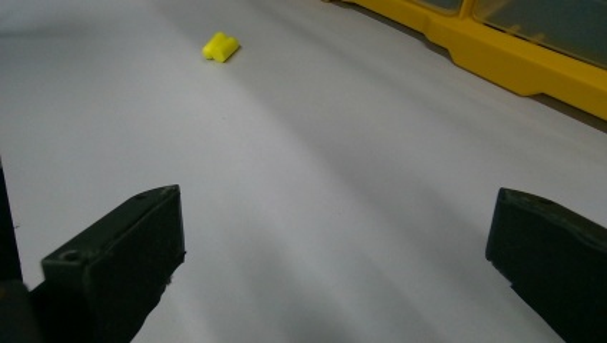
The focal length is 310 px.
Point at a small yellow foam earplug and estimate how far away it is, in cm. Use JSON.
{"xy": [222, 46], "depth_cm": 24.8}
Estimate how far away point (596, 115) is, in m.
0.165
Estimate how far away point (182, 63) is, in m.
0.257
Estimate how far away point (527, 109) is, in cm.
17.9
